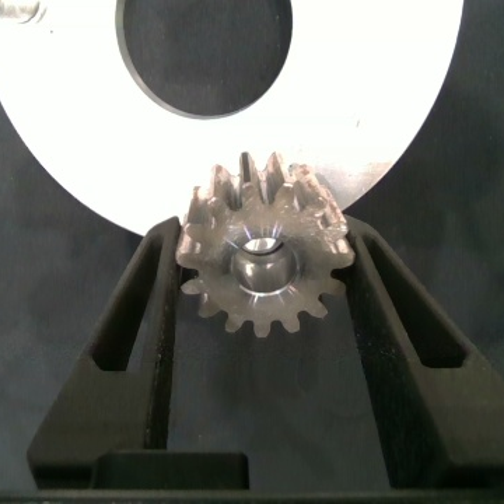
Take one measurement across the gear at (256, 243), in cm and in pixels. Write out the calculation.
Real span ≈ 3.6 cm
Edge pixels: (184, 221), (334, 268)
Apparent span = √((334 - 184)² + (268 - 221)²) = 157 px
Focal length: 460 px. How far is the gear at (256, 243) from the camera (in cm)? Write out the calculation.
Depth = focal length × real span / apparent span = 460 × 3.6 / 157 = 10.5 cm
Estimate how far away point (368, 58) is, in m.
0.125
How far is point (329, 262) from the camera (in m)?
0.105
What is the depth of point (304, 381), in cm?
18.6
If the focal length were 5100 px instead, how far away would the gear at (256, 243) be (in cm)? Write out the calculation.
Depth = focal length × real span / apparent span = 5100 × 3.6 / 157 = 116.9 cm
